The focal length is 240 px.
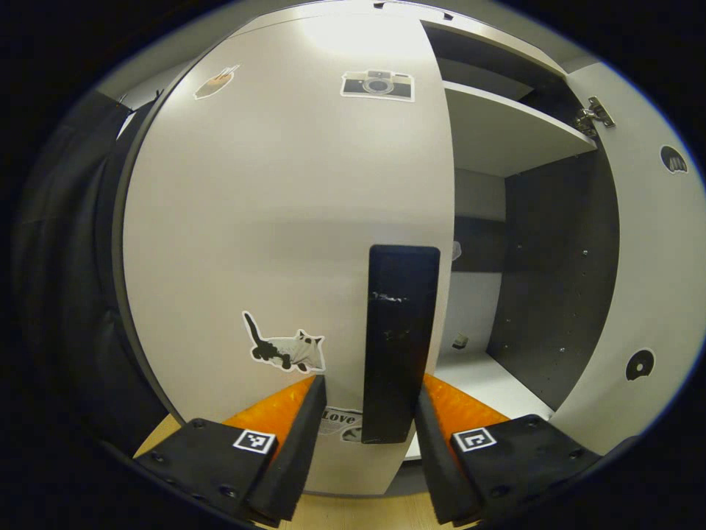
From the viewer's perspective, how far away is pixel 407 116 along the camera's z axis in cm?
11.2

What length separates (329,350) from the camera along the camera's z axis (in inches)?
5.26

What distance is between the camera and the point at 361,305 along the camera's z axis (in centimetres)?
12.9

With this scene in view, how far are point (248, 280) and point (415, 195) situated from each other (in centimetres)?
11.0

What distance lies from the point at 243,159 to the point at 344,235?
0.08m

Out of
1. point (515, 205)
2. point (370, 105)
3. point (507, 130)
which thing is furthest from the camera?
point (515, 205)

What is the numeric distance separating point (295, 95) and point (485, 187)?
0.44m

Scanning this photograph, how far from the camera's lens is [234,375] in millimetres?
140

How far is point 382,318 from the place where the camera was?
0.11 meters

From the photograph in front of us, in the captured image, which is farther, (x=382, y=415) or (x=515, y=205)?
(x=515, y=205)

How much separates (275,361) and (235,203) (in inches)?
4.51

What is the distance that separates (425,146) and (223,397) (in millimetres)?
252

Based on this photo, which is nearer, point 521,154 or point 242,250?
point 242,250

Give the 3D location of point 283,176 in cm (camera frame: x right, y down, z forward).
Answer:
(-4.0, -5.7, 12.0)

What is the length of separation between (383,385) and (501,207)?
0.47m

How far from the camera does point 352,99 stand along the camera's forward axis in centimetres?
11.2

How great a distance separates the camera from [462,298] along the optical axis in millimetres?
461

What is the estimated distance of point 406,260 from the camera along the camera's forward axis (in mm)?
104

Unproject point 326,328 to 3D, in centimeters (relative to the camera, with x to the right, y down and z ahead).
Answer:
(-1.5, 4.2, 13.2)

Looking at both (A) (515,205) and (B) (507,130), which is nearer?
(B) (507,130)

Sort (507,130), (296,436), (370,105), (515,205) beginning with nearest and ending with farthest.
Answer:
(296,436) → (370,105) → (507,130) → (515,205)

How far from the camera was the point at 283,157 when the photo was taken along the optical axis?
0.12 meters

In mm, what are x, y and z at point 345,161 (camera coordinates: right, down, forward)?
(-5, -64, 118)
